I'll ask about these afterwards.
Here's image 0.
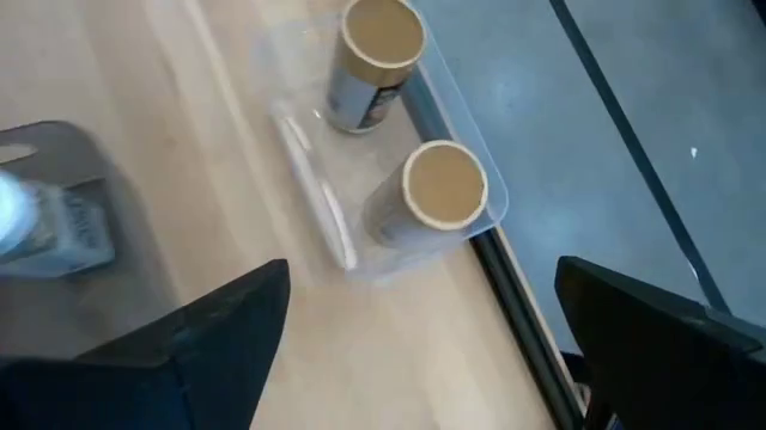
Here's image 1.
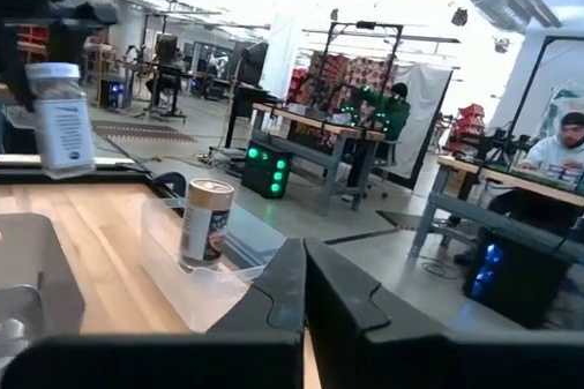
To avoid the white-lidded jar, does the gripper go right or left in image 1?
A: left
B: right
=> B
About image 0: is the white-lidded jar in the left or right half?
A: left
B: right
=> A
